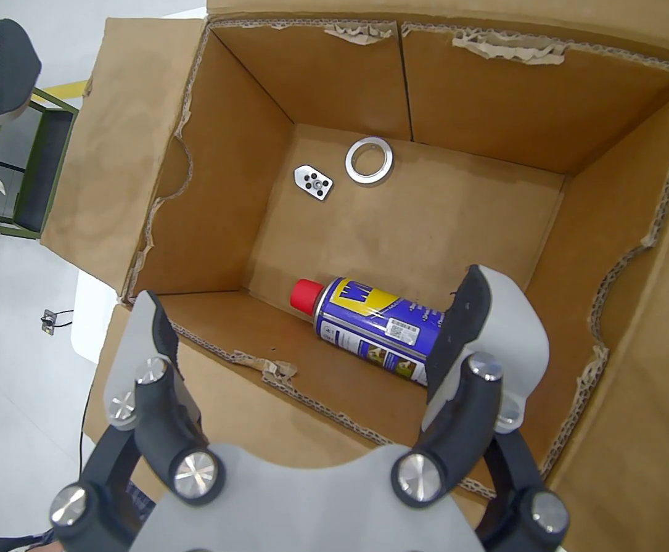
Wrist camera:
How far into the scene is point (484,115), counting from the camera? Approximately 8.4 inches.
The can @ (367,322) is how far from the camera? Approximately 9.7 inches.
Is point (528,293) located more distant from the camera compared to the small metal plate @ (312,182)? Nope.
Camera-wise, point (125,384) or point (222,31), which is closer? Point (125,384).
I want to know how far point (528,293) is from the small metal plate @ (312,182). Approximately 9.4 inches.
